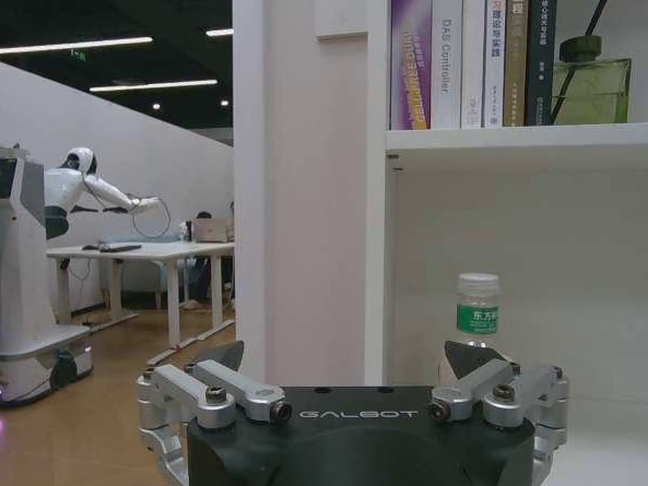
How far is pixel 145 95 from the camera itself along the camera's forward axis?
6700 millimetres

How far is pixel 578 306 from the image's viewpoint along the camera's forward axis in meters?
0.612

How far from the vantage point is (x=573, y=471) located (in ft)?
1.448

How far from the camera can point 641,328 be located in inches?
23.51

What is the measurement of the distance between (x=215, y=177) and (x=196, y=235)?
2.207 m

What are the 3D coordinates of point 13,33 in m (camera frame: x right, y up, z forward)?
(-4.377, 2.959, 6.054)

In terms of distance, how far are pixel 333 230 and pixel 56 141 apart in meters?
4.073

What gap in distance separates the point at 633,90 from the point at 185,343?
310.6cm

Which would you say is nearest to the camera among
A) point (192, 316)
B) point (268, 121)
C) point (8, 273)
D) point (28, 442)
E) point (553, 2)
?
point (553, 2)

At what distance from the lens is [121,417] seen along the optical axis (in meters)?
2.070

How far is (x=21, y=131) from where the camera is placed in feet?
11.594

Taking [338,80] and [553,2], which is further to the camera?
[338,80]

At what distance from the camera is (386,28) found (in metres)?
0.408

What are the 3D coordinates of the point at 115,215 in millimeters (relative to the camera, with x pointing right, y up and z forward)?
(-2093, 275, 4287)

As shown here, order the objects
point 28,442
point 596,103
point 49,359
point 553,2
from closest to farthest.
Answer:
point 553,2
point 596,103
point 28,442
point 49,359

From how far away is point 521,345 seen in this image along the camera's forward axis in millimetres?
630

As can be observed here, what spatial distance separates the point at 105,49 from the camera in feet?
20.951

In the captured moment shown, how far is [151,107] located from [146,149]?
2088mm

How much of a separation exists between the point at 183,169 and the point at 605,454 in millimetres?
5660

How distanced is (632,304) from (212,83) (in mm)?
6686

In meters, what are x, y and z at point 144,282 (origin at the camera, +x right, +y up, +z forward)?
(-1.772, -0.387, 4.223)

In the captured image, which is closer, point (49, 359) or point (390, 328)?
point (390, 328)
